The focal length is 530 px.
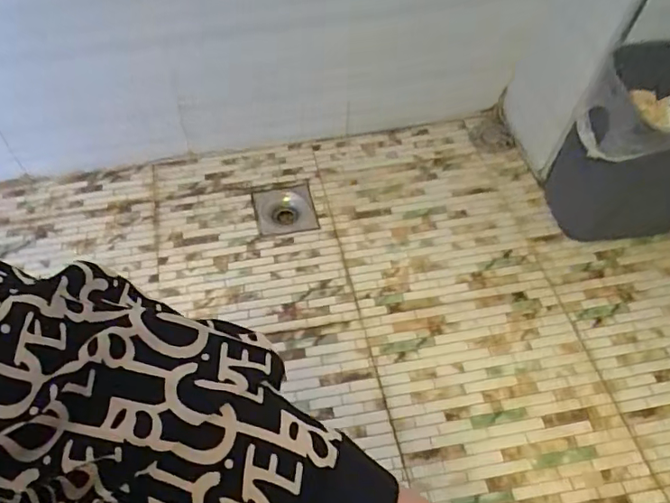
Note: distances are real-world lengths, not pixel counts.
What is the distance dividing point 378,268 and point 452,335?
6.05 inches

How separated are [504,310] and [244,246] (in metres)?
0.419

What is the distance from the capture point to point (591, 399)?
74.4 cm

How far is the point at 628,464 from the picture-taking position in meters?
0.693

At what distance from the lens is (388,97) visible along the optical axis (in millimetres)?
966

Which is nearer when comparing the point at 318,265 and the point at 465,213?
the point at 318,265

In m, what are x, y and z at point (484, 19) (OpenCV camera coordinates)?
(0.221, -0.347, 0.840)

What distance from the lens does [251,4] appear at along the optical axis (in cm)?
68.7

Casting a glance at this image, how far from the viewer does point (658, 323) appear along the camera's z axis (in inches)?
32.45

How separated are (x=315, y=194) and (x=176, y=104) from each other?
0.958ft

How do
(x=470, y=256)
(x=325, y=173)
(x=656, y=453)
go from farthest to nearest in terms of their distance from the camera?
(x=325, y=173)
(x=470, y=256)
(x=656, y=453)

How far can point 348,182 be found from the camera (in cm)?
95.3

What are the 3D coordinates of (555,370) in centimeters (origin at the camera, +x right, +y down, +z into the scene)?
(30.6, 16.8, 76.6)

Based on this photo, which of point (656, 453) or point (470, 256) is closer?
point (656, 453)

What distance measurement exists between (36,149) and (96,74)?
0.233 metres

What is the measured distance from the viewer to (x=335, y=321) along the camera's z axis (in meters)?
0.788

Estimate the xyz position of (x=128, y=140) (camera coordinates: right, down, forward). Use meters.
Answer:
(-0.378, -0.202, 0.941)

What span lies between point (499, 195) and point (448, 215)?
10.5cm

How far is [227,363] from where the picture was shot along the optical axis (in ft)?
0.794

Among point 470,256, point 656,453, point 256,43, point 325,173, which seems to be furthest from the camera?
point 325,173

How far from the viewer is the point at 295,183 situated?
3.152 feet

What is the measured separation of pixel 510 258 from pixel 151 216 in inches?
23.63

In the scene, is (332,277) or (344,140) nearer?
(332,277)
